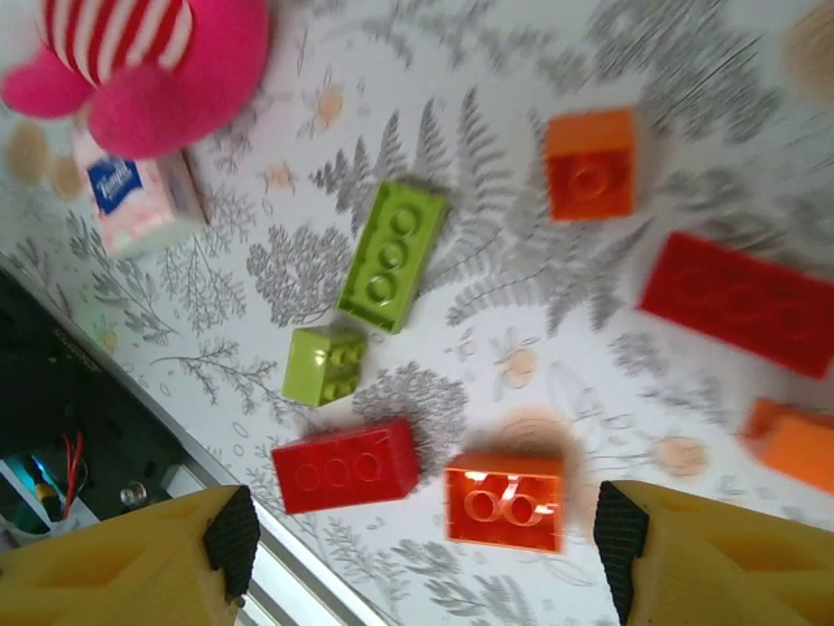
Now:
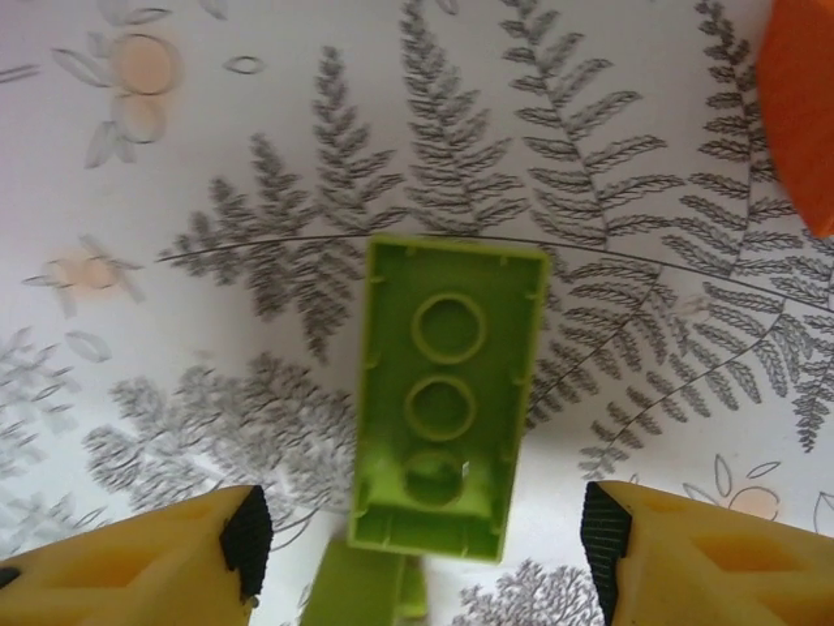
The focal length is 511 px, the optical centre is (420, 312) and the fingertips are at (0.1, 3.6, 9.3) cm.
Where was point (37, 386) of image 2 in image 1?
[241, 219]
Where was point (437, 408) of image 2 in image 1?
[389, 256]
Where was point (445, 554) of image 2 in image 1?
[371, 328]
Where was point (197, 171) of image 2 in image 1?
[334, 145]
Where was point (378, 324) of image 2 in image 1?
[376, 218]
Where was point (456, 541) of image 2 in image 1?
[378, 321]
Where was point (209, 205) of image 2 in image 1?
[333, 160]
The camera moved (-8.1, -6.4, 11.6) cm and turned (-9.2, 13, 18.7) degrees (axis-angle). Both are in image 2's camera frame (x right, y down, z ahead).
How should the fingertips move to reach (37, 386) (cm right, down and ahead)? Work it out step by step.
Same point in image 1: (241, 219)
Lens distortion: small
With the camera's turn undone = (241, 219) rotated by (9.2, -13, -18.7) degrees = (49, 210)
Parallax in y = 210 - 386 = -176 px
Pixels from centre = 210 - 312 = -102 px
Depth = (focal length * move down - pixels from centre * move ahead) / parallax = (511 * (-6.4) - (-102) * 11.6) / (-176) = (-3270.4 - (-1183.2)) / (-176) = -2087.2 / (-176) = 11.9 cm
Right of the camera: about -9.1 cm
Down from the camera: about 1.8 cm
Offset = (right, down, depth) - fingertips = (-9.1, 1.8, 11.9) - (0.1, 3.6, 9.3) = (-9.2, -1.8, 2.6) cm
Between the fingers? no
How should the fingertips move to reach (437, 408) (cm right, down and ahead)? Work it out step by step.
Same point in image 1: (389, 256)
Lens distortion: small
With the camera's turn undone = (389, 256) rotated by (9.2, -13, -18.7) degrees = (236, 201)
Parallax in y = 201 - 408 = -207 px
Pixels from centre = 201 - 312 = -111 px
Depth = (focal length * move down - pixels from centre * move ahead) / parallax = (511 * (-6.4) - (-111) * 11.6) / (-207) = (-3270.4 - (-1287.6)) / (-207) = -1982.8 / (-207) = 9.6 cm
Right of the camera = (x - centre x) * depth / focal length = (437 - 420) * 9.6 / 511 = 0.3 cm
Down from the camera = (y - centre y) * depth / focal length = (408 - 312) * 9.6 / 511 = 1.8 cm
Offset = (right, down, depth) - fingertips = (0.3, 1.8, 9.6) - (0.1, 3.6, 9.3) = (0.2, -1.8, 0.3) cm
Between the fingers? maybe
